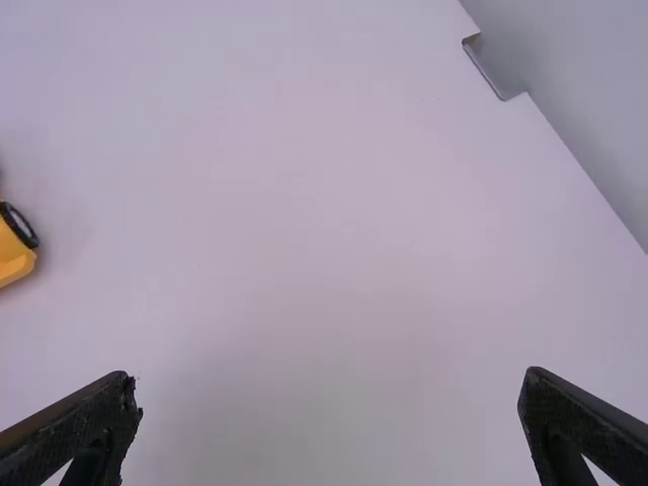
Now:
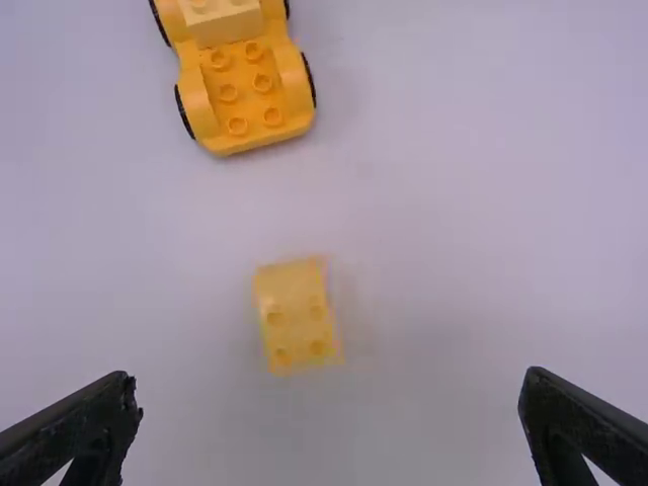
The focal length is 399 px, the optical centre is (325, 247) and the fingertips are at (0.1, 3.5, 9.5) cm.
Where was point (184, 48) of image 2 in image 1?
out of view
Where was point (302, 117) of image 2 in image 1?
[15, 261]
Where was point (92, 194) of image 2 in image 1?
out of view
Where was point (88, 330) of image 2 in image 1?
out of view
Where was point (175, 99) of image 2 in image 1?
out of view
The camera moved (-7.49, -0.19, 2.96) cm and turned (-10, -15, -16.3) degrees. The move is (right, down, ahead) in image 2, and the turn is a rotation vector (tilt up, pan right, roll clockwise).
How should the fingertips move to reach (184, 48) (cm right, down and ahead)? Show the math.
In image 1: out of view, so can't triangulate
Depth: about 17.8 cm
Right of the camera = (x - centre x) * depth / focal length = (184 - 325) * 17.8 / 399 = -6.3 cm
Down from the camera = (y - centre y) * depth / focal length = (48 - 247) * 17.8 / 399 = -8.9 cm
Offset = (right, down, depth) - fingertips = (-6.3, -8.9, 17.8) - (0.1, 3.5, 9.5) = (-6.4, -12.4, 8.3) cm
Is that point where the fingertips would close? no
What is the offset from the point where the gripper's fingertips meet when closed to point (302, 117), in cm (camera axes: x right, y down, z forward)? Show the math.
In image 1: (15, 261)
Lens distortion: small
With the camera's turn undone = (15, 261) rotated by (10, 15, 16.3) degrees = (167, 131)
Parallax in x = 167 - 302 = -135 px
Pixels from centre = 167 - 325 = -158 px
Depth = (focal length * move right - pixels from centre * move ahead) / parallax = (399 * (-7.49) - (-158) * 2.96) / (-135) = (-2988.51 - (-467.68)) / (-135) = -2520.83 / (-135) = 18.7 cm
Right of the camera = (x - centre x) * depth / focal length = (302 - 325) * 18.7 / 399 = -1.1 cm
Down from the camera = (y - centre y) * depth / focal length = (117 - 247) * 18.7 / 399 = -6.1 cm
Offset = (right, down, depth) - fingertips = (-1.1, -6.1, 18.7) - (0.1, 3.5, 9.5) = (-1.2, -9.6, 9.2) cm
Is that point where the fingertips would close? no
